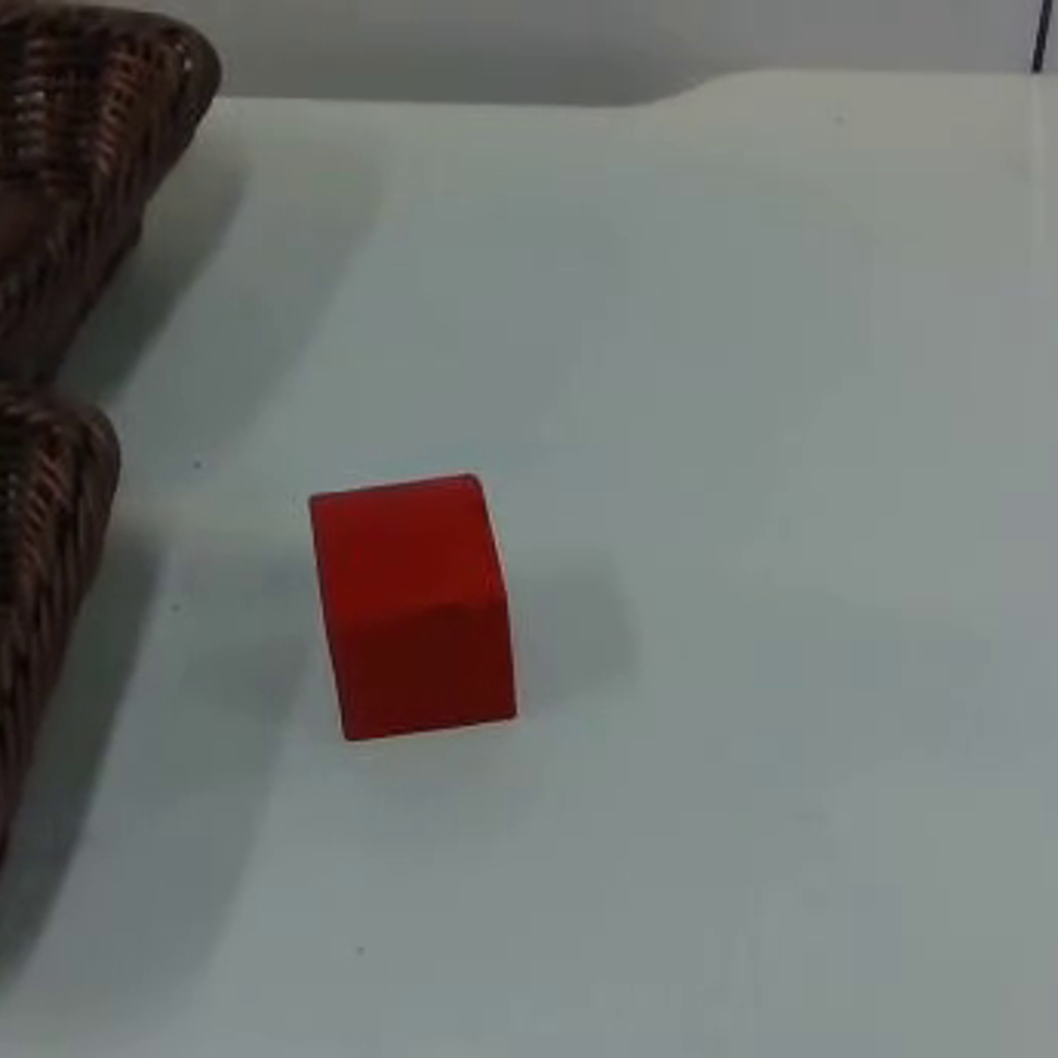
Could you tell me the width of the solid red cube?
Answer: The width across the solid red cube works out to 4.6 cm.
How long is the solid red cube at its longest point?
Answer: In the real world, the longest dimension of the solid red cube is about 6.5 cm.
